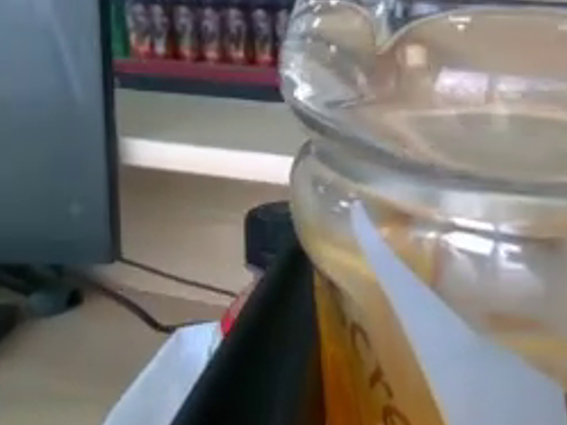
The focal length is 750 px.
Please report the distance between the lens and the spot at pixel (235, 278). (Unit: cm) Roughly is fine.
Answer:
64
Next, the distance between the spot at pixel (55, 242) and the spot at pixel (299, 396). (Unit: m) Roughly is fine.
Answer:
0.45
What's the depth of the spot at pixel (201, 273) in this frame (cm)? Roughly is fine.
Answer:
65
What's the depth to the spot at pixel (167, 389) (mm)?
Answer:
335
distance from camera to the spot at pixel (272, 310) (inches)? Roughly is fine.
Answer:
4
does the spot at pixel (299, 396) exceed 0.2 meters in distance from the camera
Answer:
no
